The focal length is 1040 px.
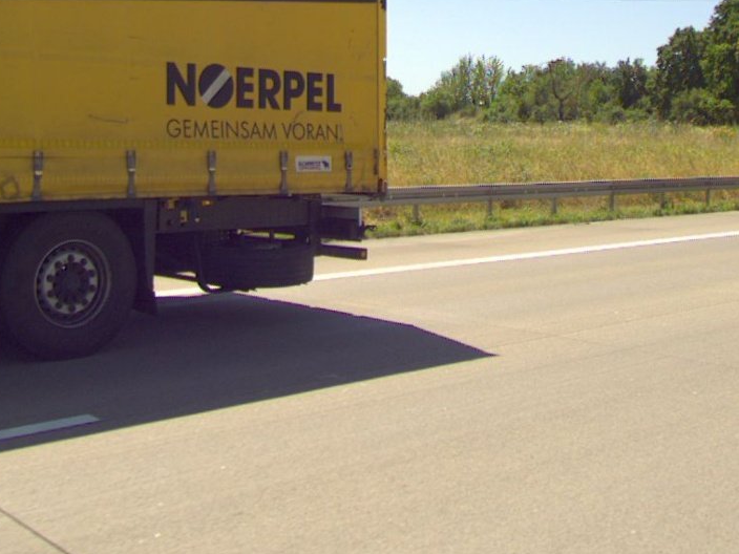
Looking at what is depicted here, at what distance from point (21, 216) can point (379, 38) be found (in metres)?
3.41

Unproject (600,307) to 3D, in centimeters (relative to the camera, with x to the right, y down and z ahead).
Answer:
(202, 24, 940)

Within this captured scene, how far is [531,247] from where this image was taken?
1476 centimetres

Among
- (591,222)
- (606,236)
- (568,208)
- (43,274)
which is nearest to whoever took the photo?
(43,274)

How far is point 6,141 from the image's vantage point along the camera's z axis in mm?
6550

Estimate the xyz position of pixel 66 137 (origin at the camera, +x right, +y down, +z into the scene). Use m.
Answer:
(-2.05, -0.89, 6.86)

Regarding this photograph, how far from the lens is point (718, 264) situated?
42.1 feet

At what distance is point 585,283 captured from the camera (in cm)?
1105

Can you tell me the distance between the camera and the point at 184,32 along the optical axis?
752cm

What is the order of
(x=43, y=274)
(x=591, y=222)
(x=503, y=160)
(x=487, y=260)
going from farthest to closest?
1. (x=503, y=160)
2. (x=591, y=222)
3. (x=487, y=260)
4. (x=43, y=274)

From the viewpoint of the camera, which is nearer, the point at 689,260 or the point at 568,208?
the point at 689,260

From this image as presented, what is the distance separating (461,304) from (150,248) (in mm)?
3125

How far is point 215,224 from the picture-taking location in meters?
8.55

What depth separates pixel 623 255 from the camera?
13.8m

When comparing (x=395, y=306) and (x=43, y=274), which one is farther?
(x=395, y=306)

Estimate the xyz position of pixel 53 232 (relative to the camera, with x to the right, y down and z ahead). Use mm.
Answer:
(-2303, -309, 7467)

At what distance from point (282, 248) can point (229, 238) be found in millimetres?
1215

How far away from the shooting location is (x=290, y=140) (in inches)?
323

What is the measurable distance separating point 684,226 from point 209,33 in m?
12.7

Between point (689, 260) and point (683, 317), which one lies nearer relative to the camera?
point (683, 317)

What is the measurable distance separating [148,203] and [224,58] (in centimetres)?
121

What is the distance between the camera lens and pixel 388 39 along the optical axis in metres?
8.96

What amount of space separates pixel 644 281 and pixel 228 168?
5.31 m
